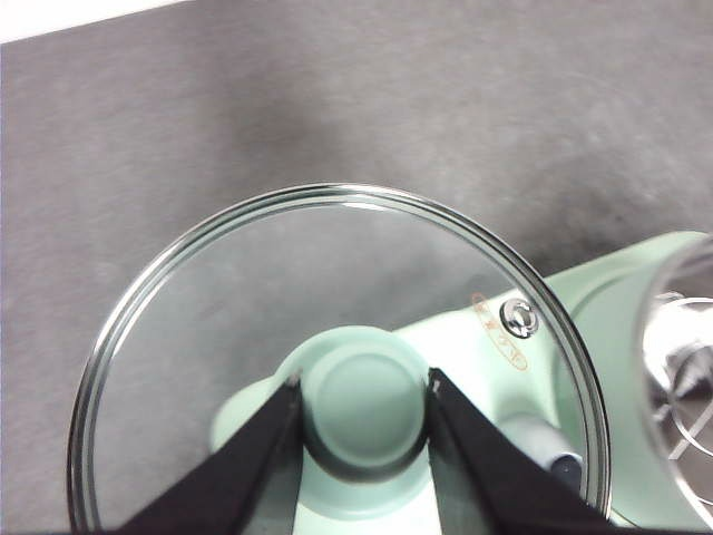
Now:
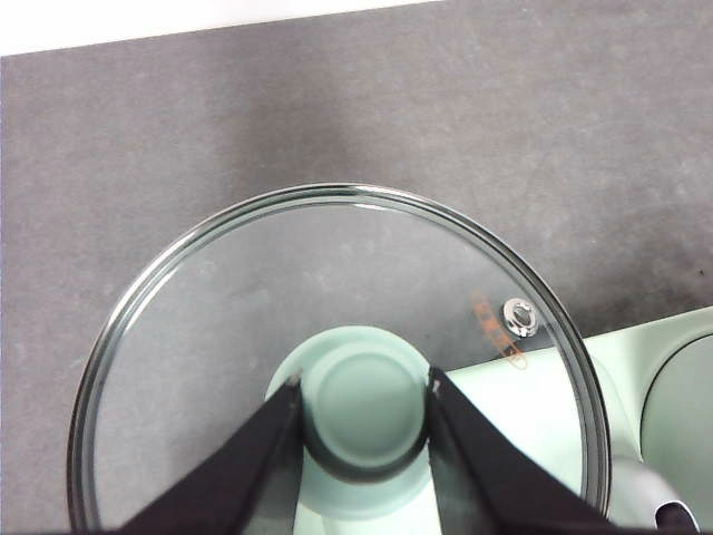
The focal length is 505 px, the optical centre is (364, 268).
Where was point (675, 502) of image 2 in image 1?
[568, 454]
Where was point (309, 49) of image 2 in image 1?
[196, 32]
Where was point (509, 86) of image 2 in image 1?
[410, 49]
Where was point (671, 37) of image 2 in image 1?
out of view
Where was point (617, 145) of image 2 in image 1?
[525, 98]
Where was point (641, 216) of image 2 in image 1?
[553, 168]
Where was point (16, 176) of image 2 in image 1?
out of view
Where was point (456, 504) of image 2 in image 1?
on the gripper
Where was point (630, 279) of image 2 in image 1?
[546, 233]
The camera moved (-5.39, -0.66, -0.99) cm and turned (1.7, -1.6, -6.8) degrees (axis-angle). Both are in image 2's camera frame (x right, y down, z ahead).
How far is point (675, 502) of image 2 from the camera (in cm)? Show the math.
Match in image 1: (568, 454)
Lens distortion: small
Corrected for the turn = (568, 454) rotated by (-1.7, 1.6, 6.8) degrees = (562, 498)
Shift in x = 562 - 675 = -113 px
Pixels from centre = 562 - 364 = 198 px
Depth = (focal length * move right - pixels from centre * move ahead) / shift = (505 * (-5.39) - 198 * (-0.99)) / (-113) = (-2721.95 - (-196.02)) / (-113) = -2525.93 / (-113) = 22.4 cm
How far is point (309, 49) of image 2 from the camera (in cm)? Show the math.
Match in image 1: (196, 32)
Lens distortion: small
Corrected for the turn = (196, 32) rotated by (-1.7, 1.6, 6.8) degrees = (241, 35)
Shift in x = 241 - 309 = -68 px
Pixels from centre = 241 - 364 = -123 px
Depth = (focal length * move right - pixels from centre * move ahead) / shift = (505 * (-5.39) - (-123) * (-0.99)) / (-68) = (-2721.95 - 121.77) / (-68) = -2843.72 / (-68) = 41.8 cm
